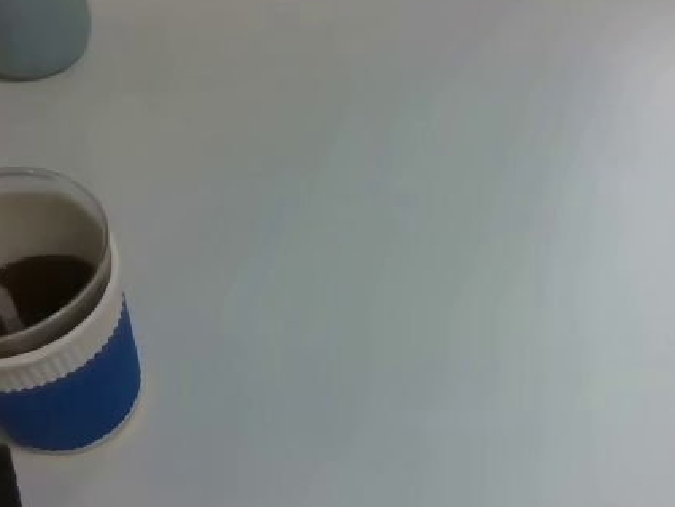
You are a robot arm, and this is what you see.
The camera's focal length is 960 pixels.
Q: Of the spot at pixel <151, 452> and the spot at pixel <486, 99>, which sits deeper in the scene? Reply in plain English.
A: Between the spot at pixel <151, 452> and the spot at pixel <486, 99>, the one lying at greater depth is the spot at pixel <486, 99>.
Q: Of the spot at pixel <83, 26> and the spot at pixel <540, 394>, which sits deeper in the scene? Reply in plain English.
A: Between the spot at pixel <83, 26> and the spot at pixel <540, 394>, the one lying at greater depth is the spot at pixel <83, 26>.
Q: Any idea how far the spot at pixel <378, 191> is from the spot at pixel <83, 26>? Reply in plain English.
A: The straight-line distance between the spot at pixel <378, 191> and the spot at pixel <83, 26> is 18.3cm.
Q: What depth does the camera see the spot at pixel <672, 347> at? Reply in plain English.
A: The spot at pixel <672, 347> sits 41.6cm from the camera.
